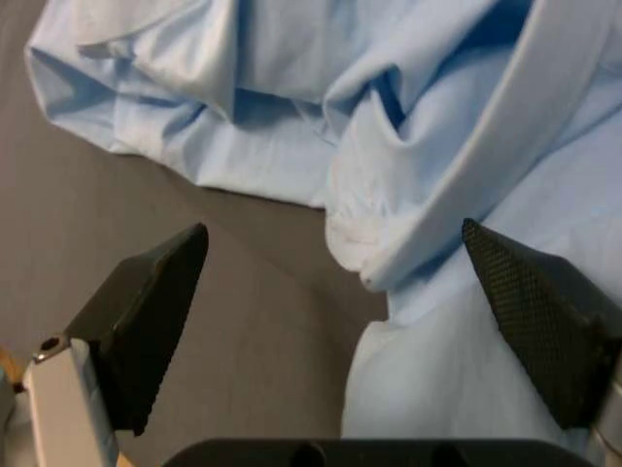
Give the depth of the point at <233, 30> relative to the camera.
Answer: 18.1 cm
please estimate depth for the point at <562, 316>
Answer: 7.6 cm
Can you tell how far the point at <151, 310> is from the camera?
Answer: 8.5 cm
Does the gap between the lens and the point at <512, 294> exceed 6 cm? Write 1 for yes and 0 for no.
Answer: 1
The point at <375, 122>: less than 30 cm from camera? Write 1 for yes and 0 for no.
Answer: 1
